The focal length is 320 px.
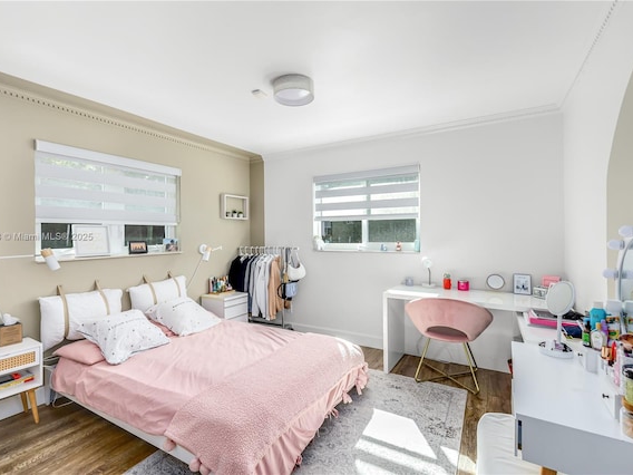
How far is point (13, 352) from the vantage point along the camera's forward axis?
224cm

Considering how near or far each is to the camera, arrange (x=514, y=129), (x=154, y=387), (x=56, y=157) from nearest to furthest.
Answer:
(x=154, y=387)
(x=56, y=157)
(x=514, y=129)

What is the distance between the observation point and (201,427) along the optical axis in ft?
5.61

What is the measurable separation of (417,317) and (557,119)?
89.6 inches

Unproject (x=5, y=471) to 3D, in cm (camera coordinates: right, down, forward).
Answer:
(-189, 141, 190)

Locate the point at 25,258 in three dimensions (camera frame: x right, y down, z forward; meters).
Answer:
(-2.40, 0.17, 2.59)

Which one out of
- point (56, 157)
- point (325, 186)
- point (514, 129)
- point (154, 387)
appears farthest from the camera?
point (325, 186)

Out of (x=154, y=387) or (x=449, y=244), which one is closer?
(x=154, y=387)

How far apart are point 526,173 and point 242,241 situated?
3.62 meters

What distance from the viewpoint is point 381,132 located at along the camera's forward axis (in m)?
3.81

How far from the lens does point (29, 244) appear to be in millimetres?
2615

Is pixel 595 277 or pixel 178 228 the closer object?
pixel 595 277

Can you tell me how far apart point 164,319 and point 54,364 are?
92cm

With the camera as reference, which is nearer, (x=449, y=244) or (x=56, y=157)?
(x=56, y=157)

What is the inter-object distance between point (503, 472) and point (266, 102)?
9.74 feet

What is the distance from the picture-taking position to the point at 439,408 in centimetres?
264

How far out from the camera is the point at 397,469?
196cm

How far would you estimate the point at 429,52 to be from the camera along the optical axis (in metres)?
2.18

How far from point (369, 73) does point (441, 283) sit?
2366 mm

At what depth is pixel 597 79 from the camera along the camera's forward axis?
2063 mm

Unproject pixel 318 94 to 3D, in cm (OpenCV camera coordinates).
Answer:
(1, -121, 275)

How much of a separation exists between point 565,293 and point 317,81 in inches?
85.2

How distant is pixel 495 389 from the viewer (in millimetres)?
2956
